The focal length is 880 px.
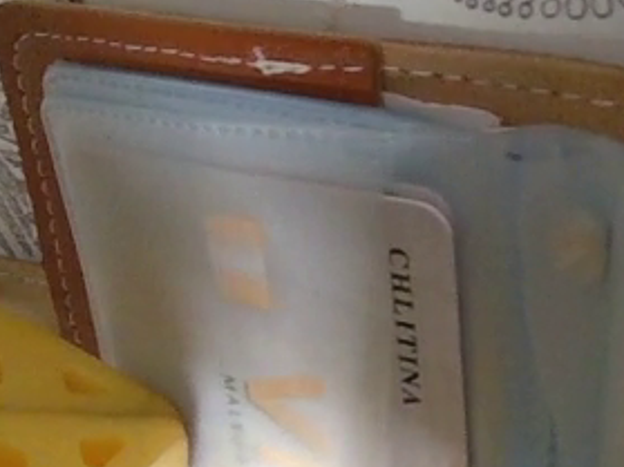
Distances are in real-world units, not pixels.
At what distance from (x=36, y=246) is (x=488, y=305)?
3.25 inches

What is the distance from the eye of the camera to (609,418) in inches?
2.95

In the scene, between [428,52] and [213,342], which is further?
[213,342]

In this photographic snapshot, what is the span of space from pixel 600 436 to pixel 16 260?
0.098 m

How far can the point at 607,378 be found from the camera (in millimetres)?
74

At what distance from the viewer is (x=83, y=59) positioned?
102mm

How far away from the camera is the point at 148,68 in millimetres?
97

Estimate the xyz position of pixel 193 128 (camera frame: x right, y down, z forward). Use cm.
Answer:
(-1.2, -1.1, 9.2)

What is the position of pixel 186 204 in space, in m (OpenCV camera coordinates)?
(-0.013, -0.003, 0.096)

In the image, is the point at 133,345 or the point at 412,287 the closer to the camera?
the point at 412,287

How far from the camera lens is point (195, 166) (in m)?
0.093

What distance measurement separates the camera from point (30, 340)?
114mm

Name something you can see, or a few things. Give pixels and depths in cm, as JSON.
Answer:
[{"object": "credit card", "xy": [412, 329], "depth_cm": 8.3}]

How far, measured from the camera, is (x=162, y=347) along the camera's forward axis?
0.111m

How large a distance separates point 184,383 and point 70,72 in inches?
1.57

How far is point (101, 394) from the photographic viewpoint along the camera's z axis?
11.1cm

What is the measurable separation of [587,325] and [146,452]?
57mm

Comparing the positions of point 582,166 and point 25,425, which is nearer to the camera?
point 582,166
